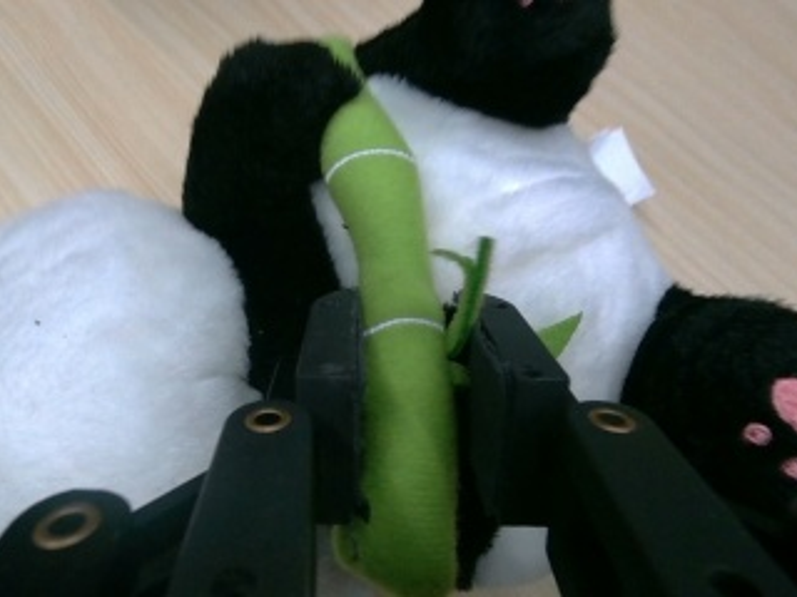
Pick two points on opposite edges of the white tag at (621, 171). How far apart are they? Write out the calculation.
Actual size ~ 3.9 cm
Edge pixels: (601, 131), (638, 202)
Size in pixels = sqrt((638 - 601)**2 + (202 - 131)**2) = 80 px
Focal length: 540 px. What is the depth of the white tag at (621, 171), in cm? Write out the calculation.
Distance from the camera = focal length * actual size / size in pixels = 540 * 3.9 / 80 = 26.3 cm
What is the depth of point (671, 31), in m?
0.285
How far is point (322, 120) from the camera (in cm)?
10.7
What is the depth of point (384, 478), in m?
0.082
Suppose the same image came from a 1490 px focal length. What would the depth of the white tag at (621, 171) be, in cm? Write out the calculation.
Distance from the camera = focal length * actual size / size in pixels = 1490 * 3.9 / 80 = 72.6 cm
